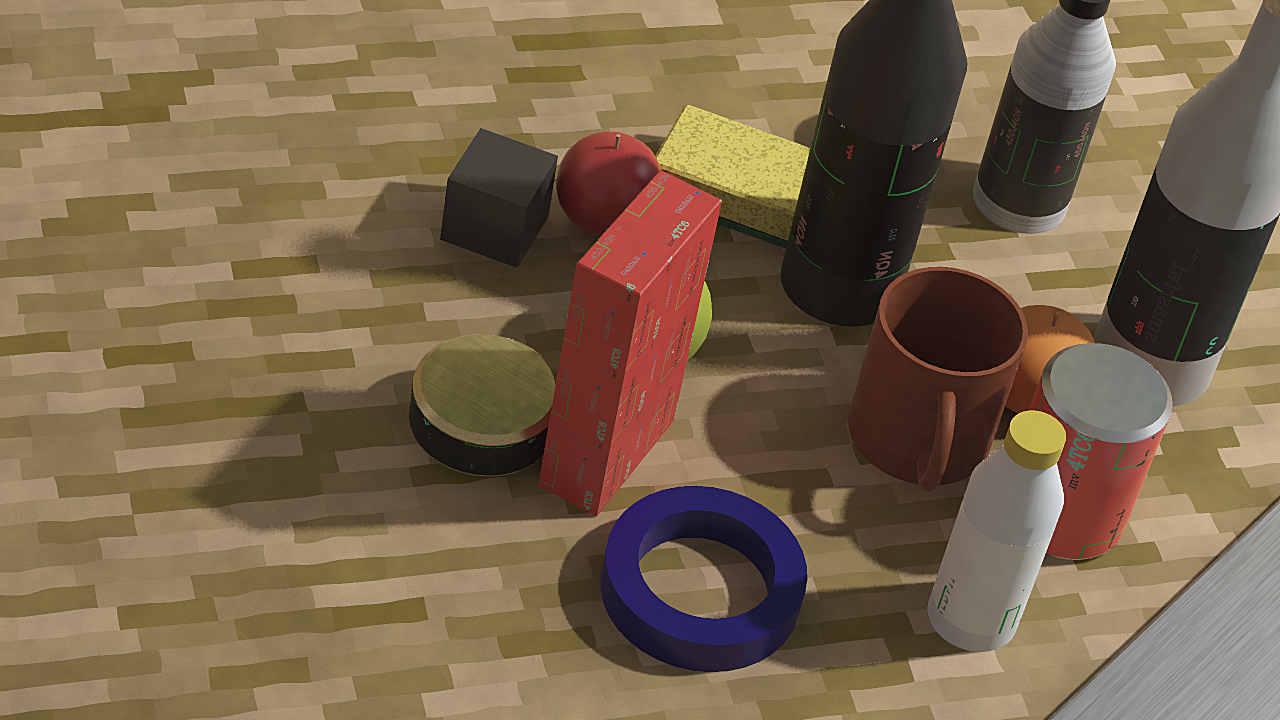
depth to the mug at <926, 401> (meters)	1.6
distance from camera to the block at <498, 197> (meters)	1.7
